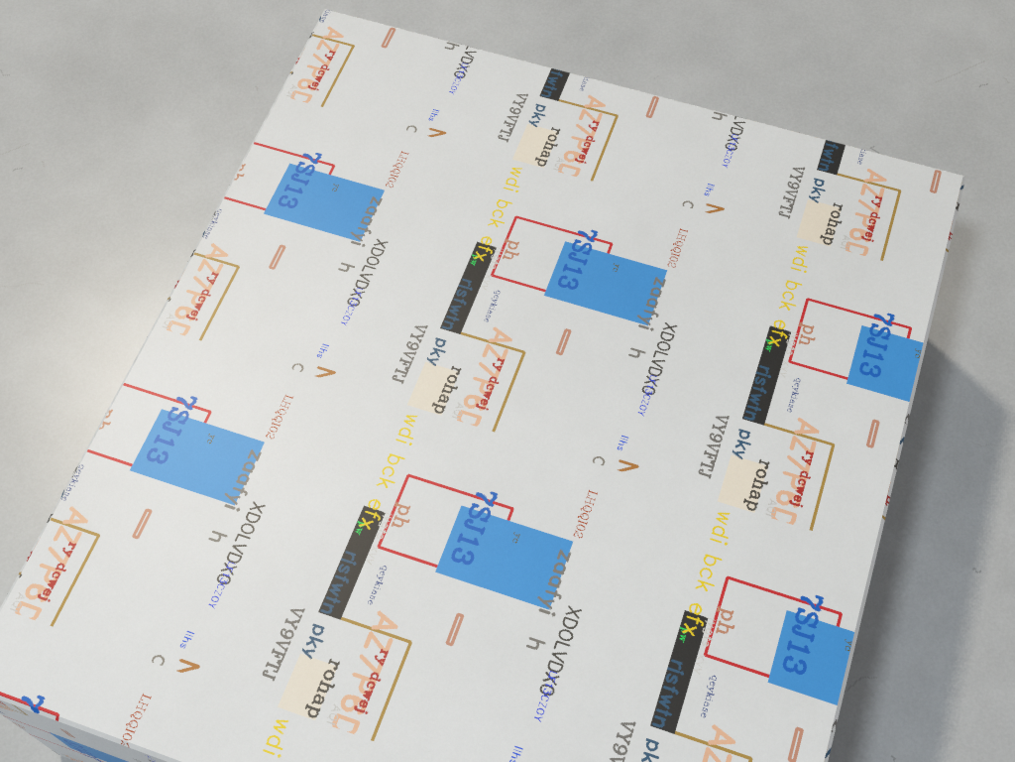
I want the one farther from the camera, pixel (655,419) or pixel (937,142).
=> Pixel (937,142)
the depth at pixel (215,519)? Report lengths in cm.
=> ~27.1 centimetres
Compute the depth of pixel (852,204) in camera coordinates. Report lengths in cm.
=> ~30.4 centimetres
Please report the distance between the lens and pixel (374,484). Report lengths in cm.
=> ~27.4 centimetres
